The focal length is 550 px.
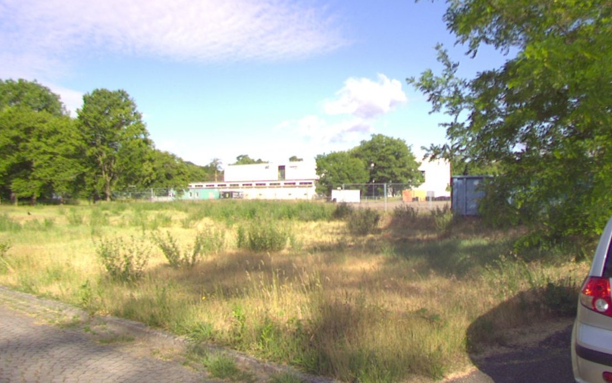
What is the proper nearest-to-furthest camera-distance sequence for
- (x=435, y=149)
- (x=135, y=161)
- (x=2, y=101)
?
(x=435, y=149)
(x=135, y=161)
(x=2, y=101)

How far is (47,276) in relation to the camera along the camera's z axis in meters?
9.92

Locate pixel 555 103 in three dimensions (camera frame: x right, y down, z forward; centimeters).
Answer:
(439, -149, 935)

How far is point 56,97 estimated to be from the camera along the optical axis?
81.5 m

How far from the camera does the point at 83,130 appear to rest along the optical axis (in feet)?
171

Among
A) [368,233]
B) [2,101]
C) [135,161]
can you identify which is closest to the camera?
[368,233]

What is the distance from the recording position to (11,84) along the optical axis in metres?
82.6

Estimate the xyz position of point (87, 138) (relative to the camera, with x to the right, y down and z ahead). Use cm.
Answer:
(-2002, -482, 5204)

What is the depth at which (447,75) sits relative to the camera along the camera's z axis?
10.4 meters

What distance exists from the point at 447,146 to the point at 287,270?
3.61 meters

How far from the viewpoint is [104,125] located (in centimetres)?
5210

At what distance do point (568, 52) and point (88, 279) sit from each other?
7964 millimetres

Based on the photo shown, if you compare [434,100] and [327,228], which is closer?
[434,100]

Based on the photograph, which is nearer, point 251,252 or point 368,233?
point 251,252

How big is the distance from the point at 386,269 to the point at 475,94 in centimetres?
364

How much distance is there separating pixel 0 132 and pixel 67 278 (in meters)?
63.1

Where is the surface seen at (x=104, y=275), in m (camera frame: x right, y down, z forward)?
(-3.56, 1.45, 10.07)

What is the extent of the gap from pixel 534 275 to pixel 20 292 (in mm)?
7746

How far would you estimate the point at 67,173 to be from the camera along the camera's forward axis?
53891mm

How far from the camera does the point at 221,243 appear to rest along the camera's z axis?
12.5m

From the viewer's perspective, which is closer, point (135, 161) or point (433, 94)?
point (433, 94)

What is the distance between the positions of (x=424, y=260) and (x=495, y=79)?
4191 mm

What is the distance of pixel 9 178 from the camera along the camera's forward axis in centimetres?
6421
